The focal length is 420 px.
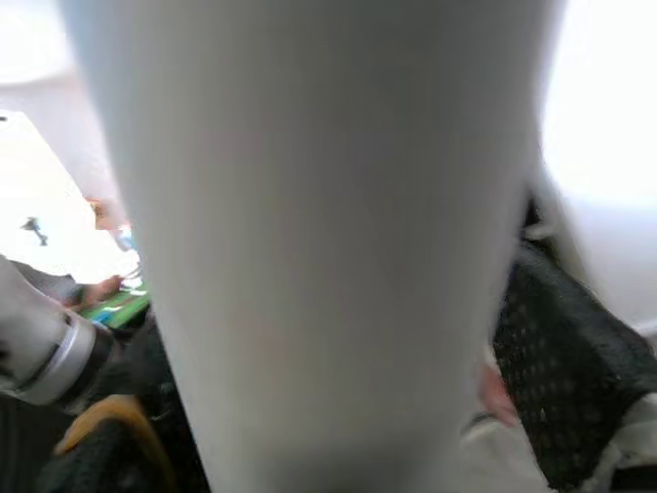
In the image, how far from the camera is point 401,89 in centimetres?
4.3

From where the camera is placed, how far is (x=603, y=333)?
61 mm

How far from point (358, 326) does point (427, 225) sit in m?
0.015

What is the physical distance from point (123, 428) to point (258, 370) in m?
0.022

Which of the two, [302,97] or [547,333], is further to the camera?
[547,333]

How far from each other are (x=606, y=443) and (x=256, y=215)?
0.188 ft

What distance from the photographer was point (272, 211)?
0.155 ft

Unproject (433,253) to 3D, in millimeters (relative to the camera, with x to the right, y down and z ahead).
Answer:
(12, 2, 49)

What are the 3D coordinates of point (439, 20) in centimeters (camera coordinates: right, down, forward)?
(1.0, -2.0, 3.9)

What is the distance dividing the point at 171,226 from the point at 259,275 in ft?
0.044

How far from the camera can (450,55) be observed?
41 mm

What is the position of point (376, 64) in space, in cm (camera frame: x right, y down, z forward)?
(0.5, -1.7, 4.2)

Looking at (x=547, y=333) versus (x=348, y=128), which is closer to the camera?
(x=348, y=128)

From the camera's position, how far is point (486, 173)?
0.049m

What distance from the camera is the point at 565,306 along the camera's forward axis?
6.4cm

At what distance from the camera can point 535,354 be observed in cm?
6.7

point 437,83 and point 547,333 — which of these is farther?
point 547,333

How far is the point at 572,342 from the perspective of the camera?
0.062 metres

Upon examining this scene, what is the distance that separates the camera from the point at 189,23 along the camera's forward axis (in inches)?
1.62

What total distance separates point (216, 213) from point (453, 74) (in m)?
0.030
